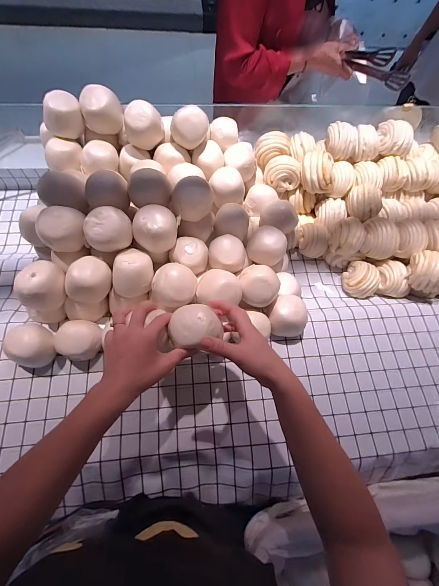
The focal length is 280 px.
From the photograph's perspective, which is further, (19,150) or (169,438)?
(19,150)

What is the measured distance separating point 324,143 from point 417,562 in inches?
40.91

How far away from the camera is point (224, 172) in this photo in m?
0.641

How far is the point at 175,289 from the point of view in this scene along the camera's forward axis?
525mm

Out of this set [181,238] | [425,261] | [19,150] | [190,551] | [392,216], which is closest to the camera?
[190,551]

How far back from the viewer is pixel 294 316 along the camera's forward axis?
0.573 metres

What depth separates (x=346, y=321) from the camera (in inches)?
25.99

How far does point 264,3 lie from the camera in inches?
28.32

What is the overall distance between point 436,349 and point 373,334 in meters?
0.155

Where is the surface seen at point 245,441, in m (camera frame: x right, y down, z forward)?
(0.051, 0.292, 0.543)

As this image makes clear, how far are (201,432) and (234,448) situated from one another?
2.83 inches

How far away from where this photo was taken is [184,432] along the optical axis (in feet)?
1.779

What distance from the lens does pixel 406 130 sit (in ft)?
2.511

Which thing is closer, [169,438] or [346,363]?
[169,438]

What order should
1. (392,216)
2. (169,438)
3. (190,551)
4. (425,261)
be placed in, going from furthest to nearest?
(392,216), (425,261), (169,438), (190,551)

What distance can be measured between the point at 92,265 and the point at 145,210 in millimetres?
152

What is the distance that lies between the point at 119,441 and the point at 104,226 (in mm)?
411

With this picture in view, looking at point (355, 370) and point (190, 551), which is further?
point (355, 370)

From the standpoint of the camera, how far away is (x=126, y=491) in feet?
1.732

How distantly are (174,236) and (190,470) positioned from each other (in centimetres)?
47.1

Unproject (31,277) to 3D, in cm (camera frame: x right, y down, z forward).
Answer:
(-35.2, -3.0, 51.7)

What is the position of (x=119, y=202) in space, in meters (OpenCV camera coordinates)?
(-0.211, -0.189, 0.579)

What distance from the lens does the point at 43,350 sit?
549mm
